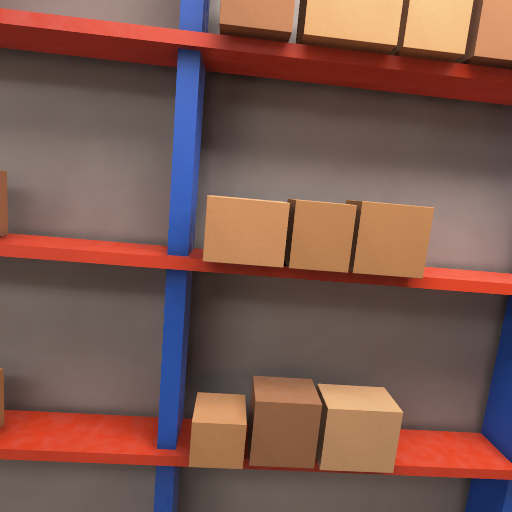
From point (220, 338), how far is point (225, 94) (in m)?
0.830

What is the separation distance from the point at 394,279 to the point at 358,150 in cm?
45.6

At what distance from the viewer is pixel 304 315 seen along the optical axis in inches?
53.52

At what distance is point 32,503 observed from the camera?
1.423 m

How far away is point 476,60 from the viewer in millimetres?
1016

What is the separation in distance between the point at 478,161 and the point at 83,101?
4.361 ft

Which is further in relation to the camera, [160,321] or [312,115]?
[160,321]

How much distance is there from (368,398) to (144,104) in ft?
3.894

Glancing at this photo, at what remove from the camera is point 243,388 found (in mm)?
1393

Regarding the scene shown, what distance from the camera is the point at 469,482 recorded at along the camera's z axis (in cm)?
151.5

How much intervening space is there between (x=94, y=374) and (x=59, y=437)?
21.7cm

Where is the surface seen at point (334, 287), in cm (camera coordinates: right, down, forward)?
(28.0, 11.2, 134.8)

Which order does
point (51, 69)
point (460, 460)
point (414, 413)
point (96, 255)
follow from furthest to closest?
point (414, 413) → point (460, 460) → point (51, 69) → point (96, 255)

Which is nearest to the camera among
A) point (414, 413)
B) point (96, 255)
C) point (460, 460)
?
point (96, 255)

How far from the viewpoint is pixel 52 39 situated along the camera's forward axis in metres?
1.035

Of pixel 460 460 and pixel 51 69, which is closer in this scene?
pixel 51 69

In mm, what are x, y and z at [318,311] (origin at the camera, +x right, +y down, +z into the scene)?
(225, 200, 1360)

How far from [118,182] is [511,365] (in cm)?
149.5

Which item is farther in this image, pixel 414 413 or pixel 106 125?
pixel 414 413

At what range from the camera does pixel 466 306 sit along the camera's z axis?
1.389m

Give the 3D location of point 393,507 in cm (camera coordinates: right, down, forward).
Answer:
(55.1, 100.9, 151.5)

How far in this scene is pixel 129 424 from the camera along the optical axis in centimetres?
131.6

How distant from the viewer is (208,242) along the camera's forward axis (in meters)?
1.019
